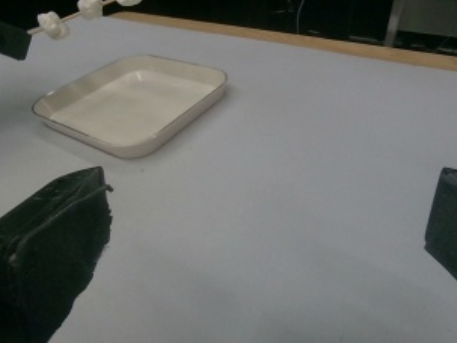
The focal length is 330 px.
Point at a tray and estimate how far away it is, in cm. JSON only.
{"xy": [130, 105], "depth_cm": 33.3}
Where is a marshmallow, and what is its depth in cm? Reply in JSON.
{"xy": [56, 29], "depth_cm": 26.8}
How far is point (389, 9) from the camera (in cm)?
150.7
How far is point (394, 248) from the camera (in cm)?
18.5
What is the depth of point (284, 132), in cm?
28.1
